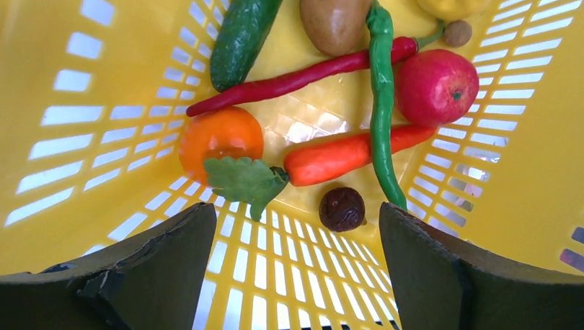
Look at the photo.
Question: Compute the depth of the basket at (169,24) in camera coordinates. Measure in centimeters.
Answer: 19.8

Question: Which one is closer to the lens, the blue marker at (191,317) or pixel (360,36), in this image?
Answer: Blue marker not found

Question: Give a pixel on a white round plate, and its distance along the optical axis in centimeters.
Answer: Can't see any white round plate

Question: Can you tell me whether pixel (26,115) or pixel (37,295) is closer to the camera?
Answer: pixel (37,295)

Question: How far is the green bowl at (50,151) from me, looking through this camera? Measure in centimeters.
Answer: Can't see any green bowl

